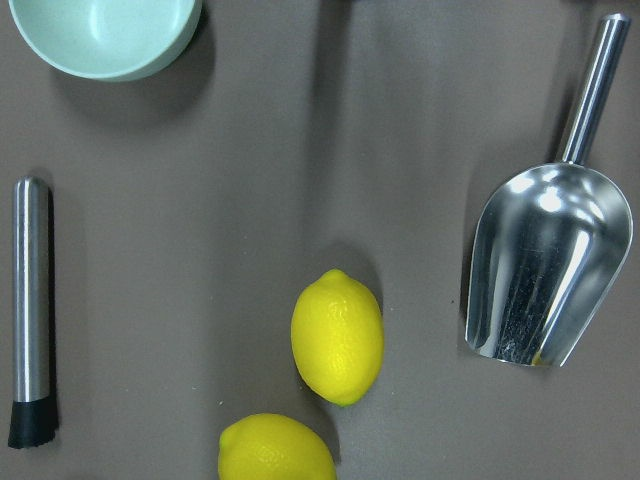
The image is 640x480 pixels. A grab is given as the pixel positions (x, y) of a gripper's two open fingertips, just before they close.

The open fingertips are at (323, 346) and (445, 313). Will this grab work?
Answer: No

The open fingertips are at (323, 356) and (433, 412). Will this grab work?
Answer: No

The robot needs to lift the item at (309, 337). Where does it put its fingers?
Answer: [[279, 332], [399, 335]]

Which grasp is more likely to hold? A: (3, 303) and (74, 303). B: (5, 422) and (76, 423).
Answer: A

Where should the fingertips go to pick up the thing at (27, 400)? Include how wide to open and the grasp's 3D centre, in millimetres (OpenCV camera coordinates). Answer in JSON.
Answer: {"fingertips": [[8, 322], [69, 315]], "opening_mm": 53, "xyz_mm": [-226, 65, 370]}

